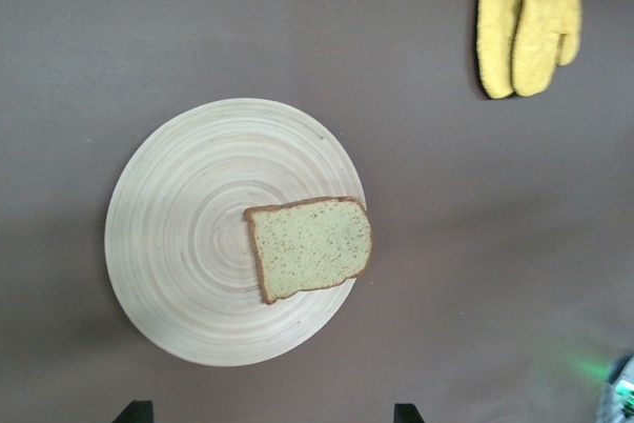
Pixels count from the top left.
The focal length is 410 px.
For a narrow frame that holds only half the photo, right or left, which half should go in so the part of the plate @ (187, 242) is included?
left

Suppose the planner flips the frame vertically. Which side, right or left, holds the plate @ (187, 242)?
left

